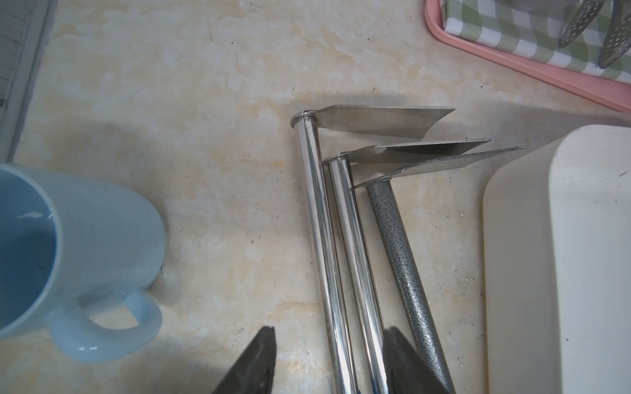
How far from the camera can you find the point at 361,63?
0.239 m

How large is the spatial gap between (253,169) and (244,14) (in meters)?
0.153

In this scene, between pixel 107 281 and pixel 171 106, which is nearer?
pixel 107 281

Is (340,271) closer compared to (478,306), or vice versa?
(340,271)

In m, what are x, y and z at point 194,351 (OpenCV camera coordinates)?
(-0.109, 0.120, 0.191)

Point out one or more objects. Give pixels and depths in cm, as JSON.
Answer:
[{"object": "blue mug", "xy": [84, 255], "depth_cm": 12.5}]

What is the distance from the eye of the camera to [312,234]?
0.630 feet

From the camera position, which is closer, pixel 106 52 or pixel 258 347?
pixel 258 347

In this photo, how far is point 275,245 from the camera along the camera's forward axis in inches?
8.22

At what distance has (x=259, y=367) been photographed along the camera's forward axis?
7.1 cm

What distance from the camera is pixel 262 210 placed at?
0.691ft

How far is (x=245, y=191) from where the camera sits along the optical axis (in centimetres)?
21.0

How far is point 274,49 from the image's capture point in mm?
228

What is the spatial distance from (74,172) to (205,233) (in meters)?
0.123

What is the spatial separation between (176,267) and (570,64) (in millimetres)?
473

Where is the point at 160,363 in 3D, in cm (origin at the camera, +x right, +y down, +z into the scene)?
(-13.6, 12.7, 18.7)

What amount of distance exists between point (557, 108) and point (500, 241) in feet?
0.606

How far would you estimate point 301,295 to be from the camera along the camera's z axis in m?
0.207
